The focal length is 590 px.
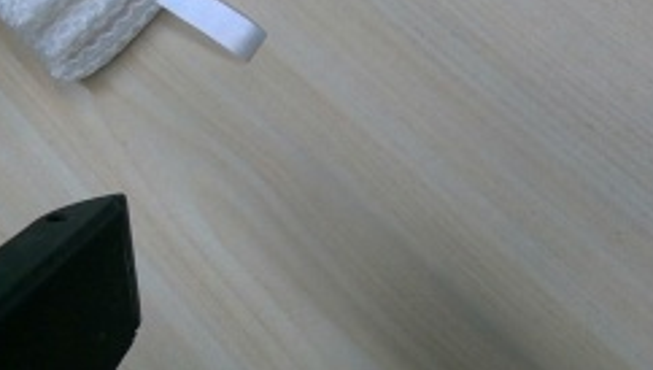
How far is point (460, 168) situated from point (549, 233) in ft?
0.09

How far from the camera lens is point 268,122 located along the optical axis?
168 mm

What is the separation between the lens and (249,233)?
165 millimetres

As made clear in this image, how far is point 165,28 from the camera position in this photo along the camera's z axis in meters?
0.18

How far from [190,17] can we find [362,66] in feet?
0.17

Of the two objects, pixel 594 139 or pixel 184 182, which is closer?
pixel 594 139

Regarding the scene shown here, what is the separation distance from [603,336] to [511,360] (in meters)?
0.02

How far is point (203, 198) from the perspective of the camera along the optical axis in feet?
0.56

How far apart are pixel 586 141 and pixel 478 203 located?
3.3cm

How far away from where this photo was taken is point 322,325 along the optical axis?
15.8cm

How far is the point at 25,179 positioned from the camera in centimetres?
18.2

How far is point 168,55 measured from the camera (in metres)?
0.18

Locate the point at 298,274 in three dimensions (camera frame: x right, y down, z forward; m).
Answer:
(-0.008, 0.024, 0.161)

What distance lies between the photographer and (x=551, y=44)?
156mm

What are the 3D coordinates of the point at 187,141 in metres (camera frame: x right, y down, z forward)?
(-0.040, -0.013, 0.173)

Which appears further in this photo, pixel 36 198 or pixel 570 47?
pixel 36 198

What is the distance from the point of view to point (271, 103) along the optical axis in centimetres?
16.9

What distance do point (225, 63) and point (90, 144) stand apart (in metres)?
0.05

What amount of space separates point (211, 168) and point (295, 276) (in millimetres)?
39

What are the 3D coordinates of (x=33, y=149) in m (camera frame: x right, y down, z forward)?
(-0.088, -0.011, 0.182)
